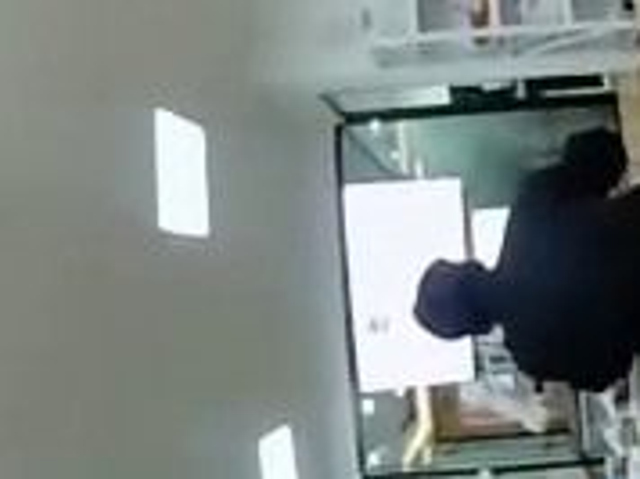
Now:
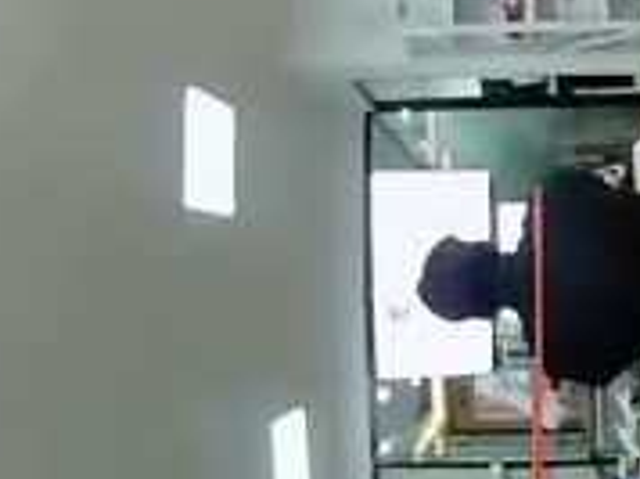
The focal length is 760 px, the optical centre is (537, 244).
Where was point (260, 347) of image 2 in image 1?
[243, 366]
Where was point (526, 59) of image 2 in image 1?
[493, 64]
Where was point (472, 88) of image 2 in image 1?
[441, 95]
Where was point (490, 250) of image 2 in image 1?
[476, 267]
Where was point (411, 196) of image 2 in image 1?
[385, 207]
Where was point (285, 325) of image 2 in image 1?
[267, 343]
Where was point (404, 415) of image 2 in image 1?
[390, 426]
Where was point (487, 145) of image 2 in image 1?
[459, 152]
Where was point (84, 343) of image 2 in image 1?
[67, 372]
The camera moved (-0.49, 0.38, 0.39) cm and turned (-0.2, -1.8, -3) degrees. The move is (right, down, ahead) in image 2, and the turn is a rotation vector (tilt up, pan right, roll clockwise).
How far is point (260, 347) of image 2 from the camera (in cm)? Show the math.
Same point in image 1: (243, 366)
Lens distortion: too large to triangulate
Depth by eye ≈ 417.9 cm
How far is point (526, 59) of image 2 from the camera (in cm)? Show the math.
Same point in image 1: (493, 64)
Lens distortion: small
With the camera's turn undone = (493, 64) rotated by (0.2, 1.8, 3) degrees = (526, 60)
Disparity in y = 60 − 59 = 1 px, too small to triangulate
Depth by eye ≈ 478.8 cm
